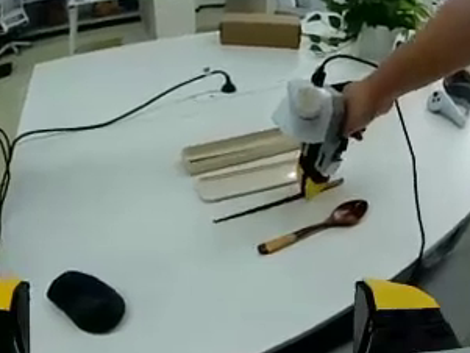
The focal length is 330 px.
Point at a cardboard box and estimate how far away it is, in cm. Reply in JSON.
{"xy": [241, 28], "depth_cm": 112.0}
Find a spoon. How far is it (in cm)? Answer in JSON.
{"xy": [348, 214], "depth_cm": 44.2}
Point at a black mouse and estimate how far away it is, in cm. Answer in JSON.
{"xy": [96, 308], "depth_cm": 32.5}
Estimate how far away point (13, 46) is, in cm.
380.8
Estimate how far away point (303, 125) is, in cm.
39.0
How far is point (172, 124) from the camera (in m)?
0.710
